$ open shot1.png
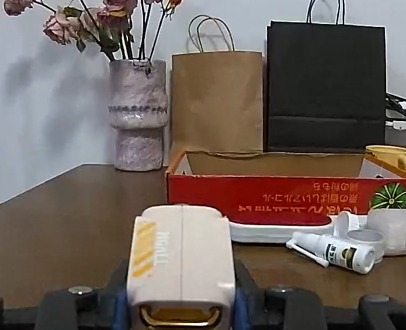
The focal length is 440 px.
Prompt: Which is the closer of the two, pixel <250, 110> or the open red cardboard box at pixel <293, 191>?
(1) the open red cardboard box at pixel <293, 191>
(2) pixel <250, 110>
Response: (1) the open red cardboard box at pixel <293, 191>

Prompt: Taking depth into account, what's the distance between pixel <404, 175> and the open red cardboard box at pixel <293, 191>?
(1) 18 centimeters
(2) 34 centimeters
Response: (1) 18 centimeters

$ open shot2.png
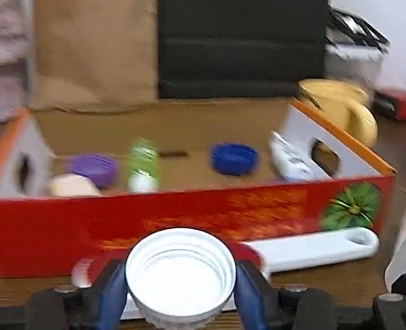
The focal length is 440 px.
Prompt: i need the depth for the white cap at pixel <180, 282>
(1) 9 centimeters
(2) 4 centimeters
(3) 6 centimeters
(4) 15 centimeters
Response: (4) 15 centimeters

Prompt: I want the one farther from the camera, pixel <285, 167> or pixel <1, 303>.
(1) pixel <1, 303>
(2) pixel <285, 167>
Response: (2) pixel <285, 167>

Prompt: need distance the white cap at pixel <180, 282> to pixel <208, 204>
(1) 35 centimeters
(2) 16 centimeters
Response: (2) 16 centimeters

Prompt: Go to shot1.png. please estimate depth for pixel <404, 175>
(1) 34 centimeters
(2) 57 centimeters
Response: (2) 57 centimeters

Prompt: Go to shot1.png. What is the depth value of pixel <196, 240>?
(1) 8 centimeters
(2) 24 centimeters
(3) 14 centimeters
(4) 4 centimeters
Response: (3) 14 centimeters

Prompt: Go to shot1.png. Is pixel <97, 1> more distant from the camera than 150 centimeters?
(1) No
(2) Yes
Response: (1) No

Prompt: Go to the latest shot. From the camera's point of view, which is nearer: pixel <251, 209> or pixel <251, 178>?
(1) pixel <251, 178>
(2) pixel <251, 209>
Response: (2) pixel <251, 209>

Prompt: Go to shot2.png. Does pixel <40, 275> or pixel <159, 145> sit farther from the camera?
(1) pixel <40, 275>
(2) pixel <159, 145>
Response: (2) pixel <159, 145>

